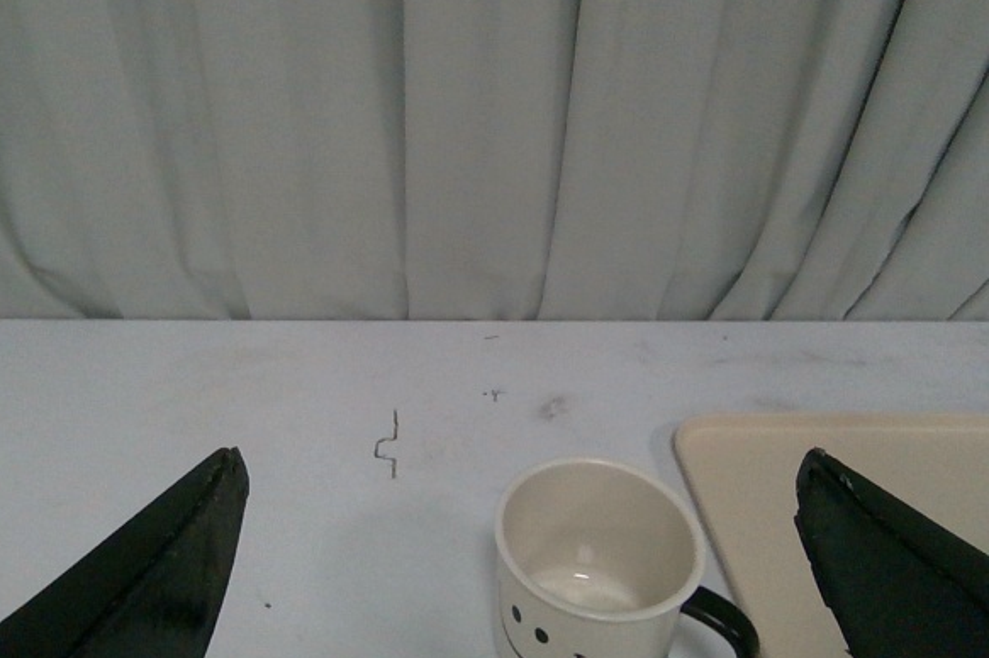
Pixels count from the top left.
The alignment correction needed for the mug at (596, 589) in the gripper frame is 7.7 cm to the right and 25.9 cm down.
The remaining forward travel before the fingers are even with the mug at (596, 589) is 17.6 cm.
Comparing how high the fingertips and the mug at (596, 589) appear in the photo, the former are higher.
